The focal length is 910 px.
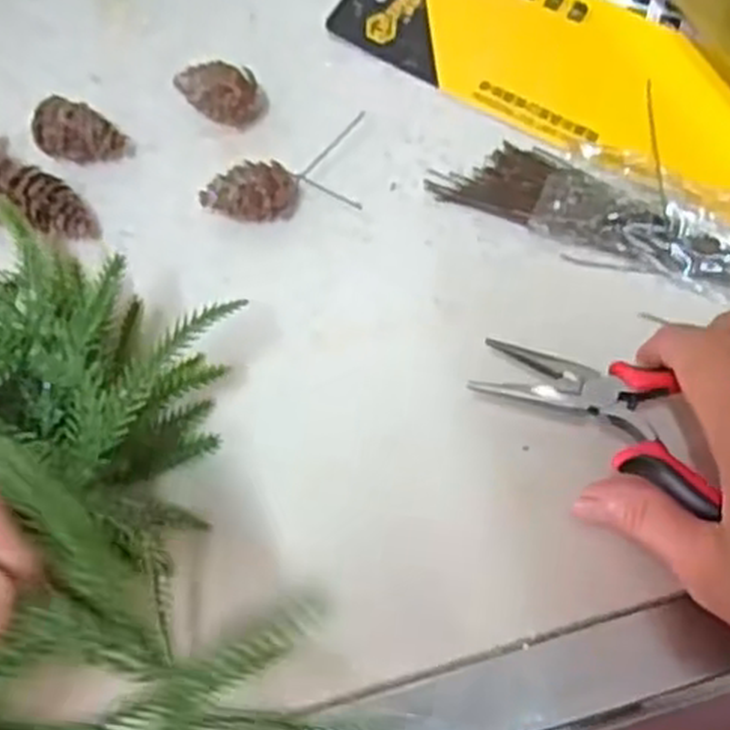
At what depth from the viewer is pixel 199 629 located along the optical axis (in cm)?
31.6

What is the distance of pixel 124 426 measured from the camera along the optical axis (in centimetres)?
29.6

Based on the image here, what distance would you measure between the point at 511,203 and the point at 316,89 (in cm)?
10.1

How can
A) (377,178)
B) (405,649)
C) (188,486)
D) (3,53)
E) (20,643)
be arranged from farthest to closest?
(3,53) → (377,178) → (188,486) → (405,649) → (20,643)

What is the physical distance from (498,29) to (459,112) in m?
0.044

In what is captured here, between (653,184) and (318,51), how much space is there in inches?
6.25

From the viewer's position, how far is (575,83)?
39.6 centimetres

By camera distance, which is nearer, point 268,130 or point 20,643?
point 20,643

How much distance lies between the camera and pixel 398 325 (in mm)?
361

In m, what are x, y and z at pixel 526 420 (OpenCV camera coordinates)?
(0.060, 0.021, 0.337)

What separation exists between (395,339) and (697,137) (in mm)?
150

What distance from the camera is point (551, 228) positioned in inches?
14.33

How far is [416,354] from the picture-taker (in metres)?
0.356

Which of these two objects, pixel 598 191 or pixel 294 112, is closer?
pixel 598 191

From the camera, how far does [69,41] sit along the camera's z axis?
1.426 feet

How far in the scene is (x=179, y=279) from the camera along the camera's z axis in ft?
1.236

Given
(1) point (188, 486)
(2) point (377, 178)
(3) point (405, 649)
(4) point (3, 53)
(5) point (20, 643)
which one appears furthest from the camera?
(4) point (3, 53)

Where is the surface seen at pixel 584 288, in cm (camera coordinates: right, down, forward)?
(8.7, -3.0, 35.9)

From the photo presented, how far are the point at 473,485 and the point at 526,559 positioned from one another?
3.4 cm

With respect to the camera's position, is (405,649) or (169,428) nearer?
(405,649)

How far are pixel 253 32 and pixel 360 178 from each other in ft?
0.306

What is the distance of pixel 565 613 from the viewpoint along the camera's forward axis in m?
0.305

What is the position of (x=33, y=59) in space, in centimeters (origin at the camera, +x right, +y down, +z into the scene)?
(-14.4, -13.2, 43.2)
